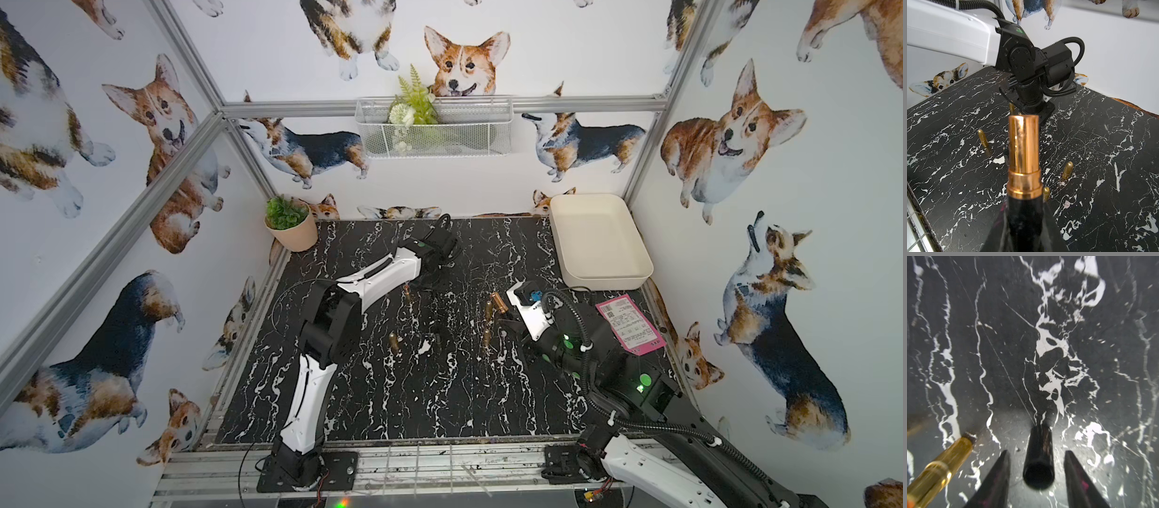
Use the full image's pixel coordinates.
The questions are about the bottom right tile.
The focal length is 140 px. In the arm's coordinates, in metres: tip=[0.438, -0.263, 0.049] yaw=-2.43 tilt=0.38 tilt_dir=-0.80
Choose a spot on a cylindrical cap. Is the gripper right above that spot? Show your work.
Cylindrical cap: pixel (1039, 459)
Going straight down, the gripper lands at: (1039, 458)
Offset right in the picture: about 0.001 m
Offset up in the picture: about 0.004 m
Picture right, in the arm's axes = (cos(yaw), sin(yaw)) = (cos(-2.43), sin(-2.43)) = (-0.757, -0.653)
Picture up, in the arm's axes = (-sin(yaw), cos(yaw)) = (0.653, -0.757)
Move = offset right * picture right + offset up * picture up = 0.001 * (-0.757, -0.653) + 0.004 * (0.653, -0.757) = (0.002, -0.004) m
Target = tip + move = (0.438, -0.263) + (0.002, -0.004) = (0.440, -0.267) m
Distance to move = sqrt(0.002^2 + (-0.004)^2) = 0.004 m
Lined up (within 0.02 m)? 0.004 < 0.02, so yes
